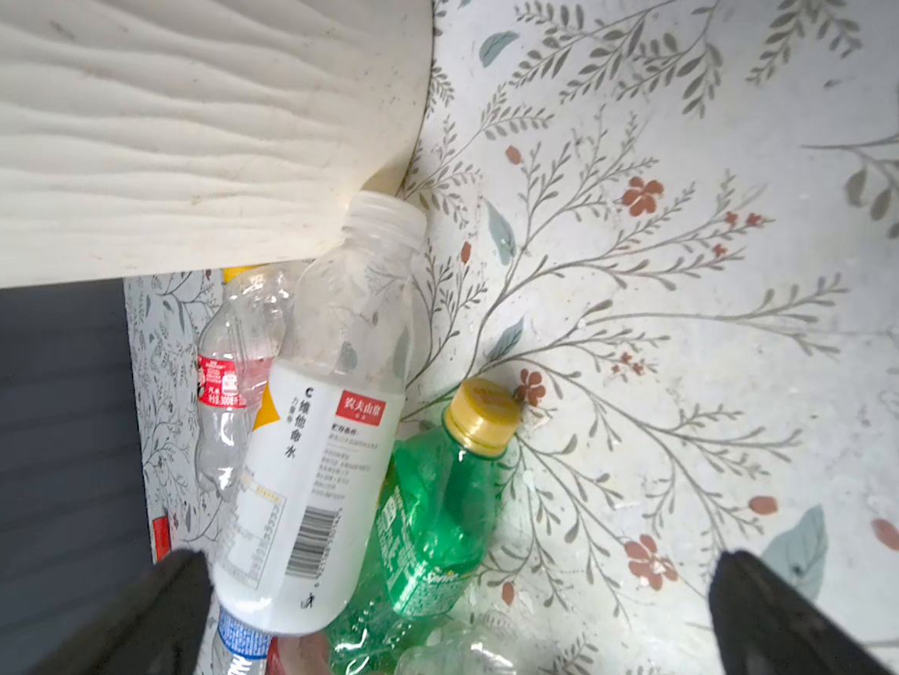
which way to slide the white-label bottle near (289, 559) so it lines up with the gripper, left or right in the photo?
Options: left | right
right

What is the camera-frame offset (left/right, up/down, forward/back) of the crushed green bottle near (438, 497) relative to the white-label bottle near (289, 559)?
Options: 61 mm to the left / 19 mm up / 12 mm forward | 61 mm to the right / 19 mm up / 12 mm forward
61 mm to the right / 19 mm up / 12 mm forward

